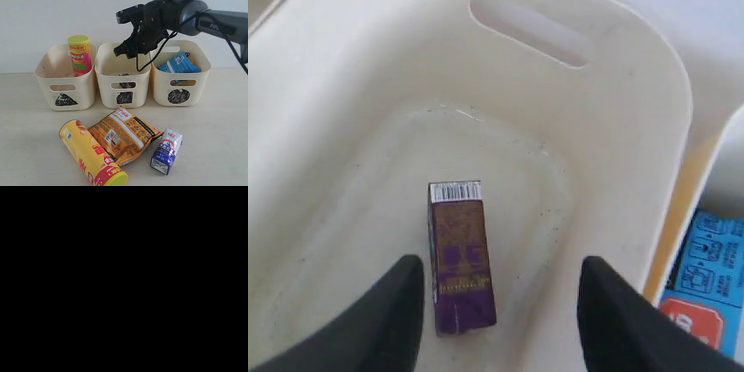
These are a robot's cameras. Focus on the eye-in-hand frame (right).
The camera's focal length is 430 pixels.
**In this wrist-cam shot, is the square bin at (650, 110) on the left or the right side of the fingers?**
Right!

**In this picture, how far from the camera is the square bin at (650, 110)?**
About 20.4 cm from the camera.

**Forward distance along the gripper's axis, fingertips to the purple carton at (460, 254)?**
It's 10.6 cm.

**Measure the sideways offset of the purple carton at (460, 254) from the jaws.**
My estimate is 2.5 cm to the left.

